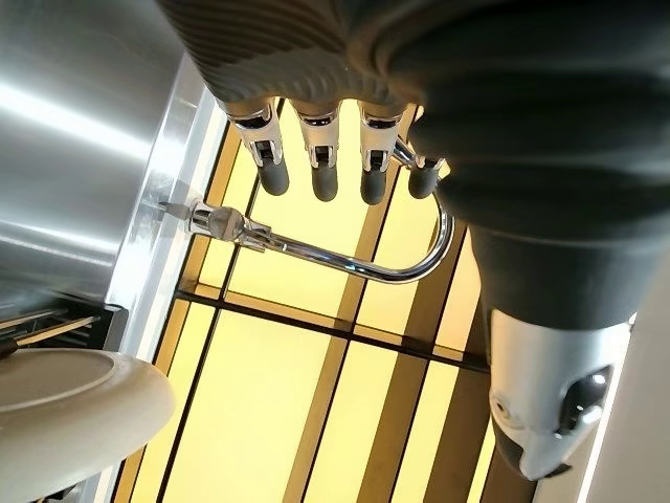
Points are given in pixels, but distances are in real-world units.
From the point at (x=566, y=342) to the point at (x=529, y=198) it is 4cm.
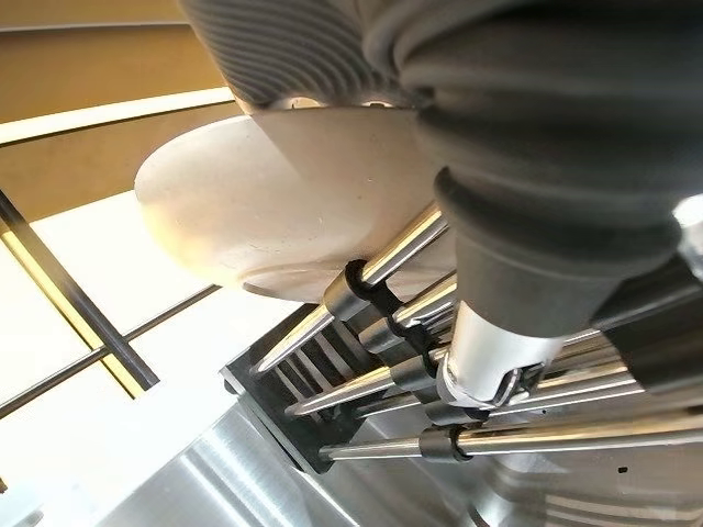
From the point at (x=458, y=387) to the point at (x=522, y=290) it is 5cm.
